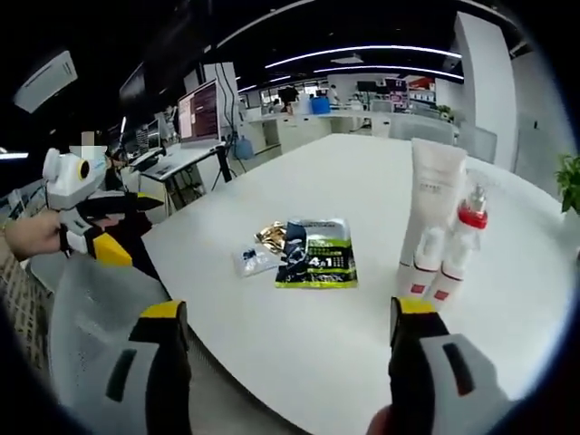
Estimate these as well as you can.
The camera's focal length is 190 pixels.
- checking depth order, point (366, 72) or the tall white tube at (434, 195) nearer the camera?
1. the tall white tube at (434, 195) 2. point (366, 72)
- 1
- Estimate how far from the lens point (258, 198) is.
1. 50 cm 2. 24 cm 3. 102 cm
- 1
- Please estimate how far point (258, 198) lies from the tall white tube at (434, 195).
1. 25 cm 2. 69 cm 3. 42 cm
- 3
